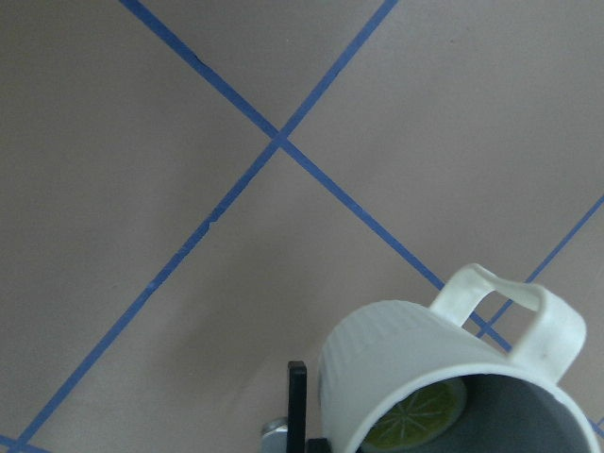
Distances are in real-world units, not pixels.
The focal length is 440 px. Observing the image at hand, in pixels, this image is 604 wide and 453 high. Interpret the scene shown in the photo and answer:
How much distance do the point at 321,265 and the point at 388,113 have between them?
0.171 metres

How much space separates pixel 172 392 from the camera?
0.467 metres

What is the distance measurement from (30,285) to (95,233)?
0.072 metres

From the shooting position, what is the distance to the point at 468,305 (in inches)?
10.53

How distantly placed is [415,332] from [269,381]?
1.170ft

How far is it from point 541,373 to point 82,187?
0.353 metres

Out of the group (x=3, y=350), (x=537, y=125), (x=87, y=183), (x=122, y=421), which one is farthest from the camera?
(x=537, y=125)

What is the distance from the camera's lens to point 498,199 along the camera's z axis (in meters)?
0.523

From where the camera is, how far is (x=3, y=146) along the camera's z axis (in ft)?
1.116

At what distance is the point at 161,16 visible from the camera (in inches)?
13.59

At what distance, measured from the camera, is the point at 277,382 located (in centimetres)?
50.8

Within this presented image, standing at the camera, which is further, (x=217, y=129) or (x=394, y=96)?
(x=394, y=96)

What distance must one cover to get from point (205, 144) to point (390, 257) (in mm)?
241

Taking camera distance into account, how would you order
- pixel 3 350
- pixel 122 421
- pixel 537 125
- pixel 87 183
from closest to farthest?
1. pixel 87 183
2. pixel 3 350
3. pixel 122 421
4. pixel 537 125

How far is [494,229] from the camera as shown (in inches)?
21.13

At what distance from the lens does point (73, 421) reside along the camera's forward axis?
44.1 centimetres

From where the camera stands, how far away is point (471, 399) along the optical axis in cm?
22.4

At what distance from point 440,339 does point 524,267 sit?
46.1cm

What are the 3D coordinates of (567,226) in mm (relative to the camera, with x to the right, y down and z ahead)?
(350, -4, 578)

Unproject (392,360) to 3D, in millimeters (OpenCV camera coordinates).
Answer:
(34, 51, 168)

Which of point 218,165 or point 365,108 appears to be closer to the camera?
point 218,165

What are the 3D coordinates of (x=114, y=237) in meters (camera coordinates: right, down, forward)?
(-0.167, 0.007, 0.391)

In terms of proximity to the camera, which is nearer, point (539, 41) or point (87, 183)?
point (87, 183)
